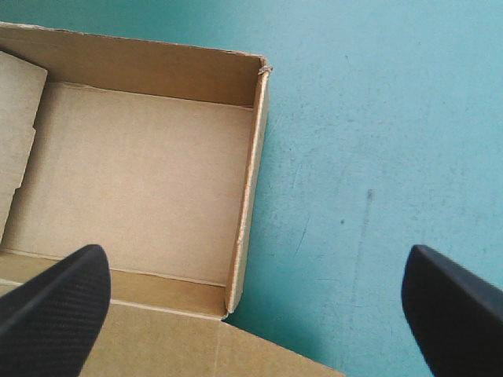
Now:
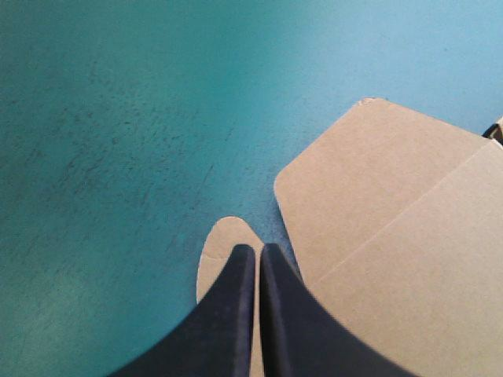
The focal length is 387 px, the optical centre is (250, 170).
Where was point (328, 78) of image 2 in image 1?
[284, 40]
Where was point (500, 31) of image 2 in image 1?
out of view
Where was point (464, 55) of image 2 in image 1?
[416, 0]
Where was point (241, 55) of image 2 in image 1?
[188, 23]
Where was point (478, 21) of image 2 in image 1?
out of view
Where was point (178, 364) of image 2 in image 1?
on the gripper
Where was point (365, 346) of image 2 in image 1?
on the gripper
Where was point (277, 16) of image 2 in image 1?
out of view
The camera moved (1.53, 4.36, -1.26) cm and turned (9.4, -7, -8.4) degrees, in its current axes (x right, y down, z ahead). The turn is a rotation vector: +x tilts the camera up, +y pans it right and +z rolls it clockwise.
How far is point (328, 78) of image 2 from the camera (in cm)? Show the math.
Match in image 1: (284, 40)
Lens distortion: small
Corrected for the turn = (284, 40) rotated by (-9.4, 7, 8.4) degrees = (344, 115)
Parallax in y = 115 - 78 = 37 px
Pixels from centre = 115 - 170 = -55 px
Depth = (focal length * move down - pixels from centre * move ahead) / parallax = (387 * 4.36 - (-55) * (-1.26)) / 37 = (1687.32 - 69.3) / 37 = 1618.02 / 37 = 43.7 cm
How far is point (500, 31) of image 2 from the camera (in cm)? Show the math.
Match in image 1: out of view, so can't triangulate
Depth by eye ≈ 43.2 cm
